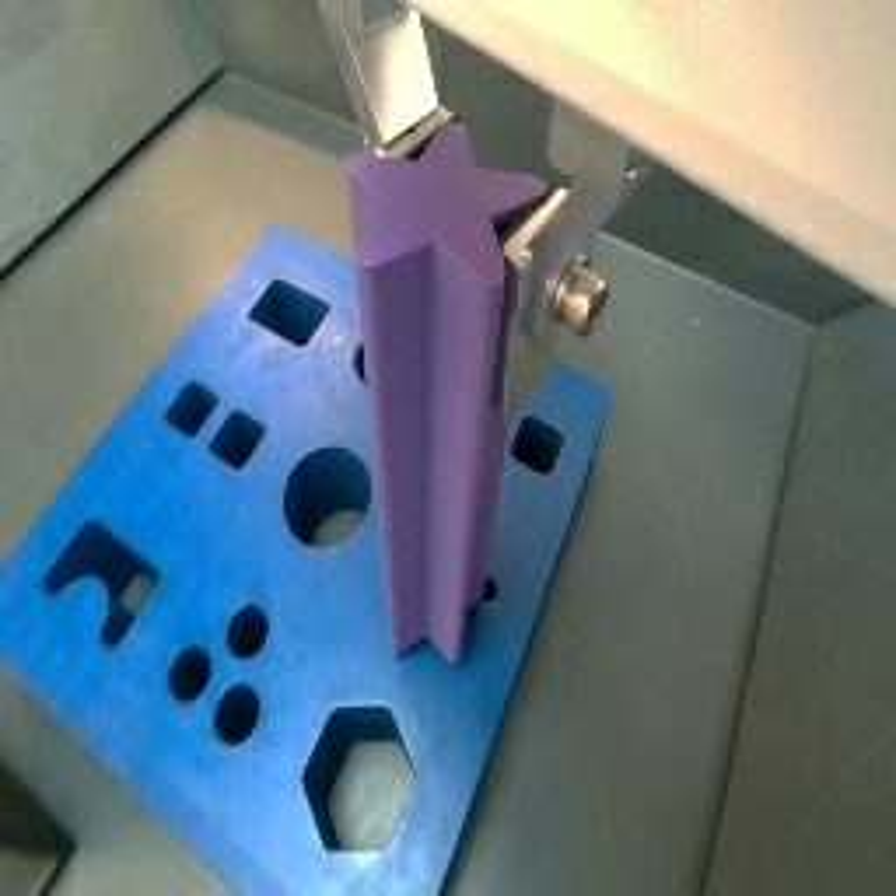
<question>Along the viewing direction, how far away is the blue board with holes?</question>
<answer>24.7 centimeters.</answer>
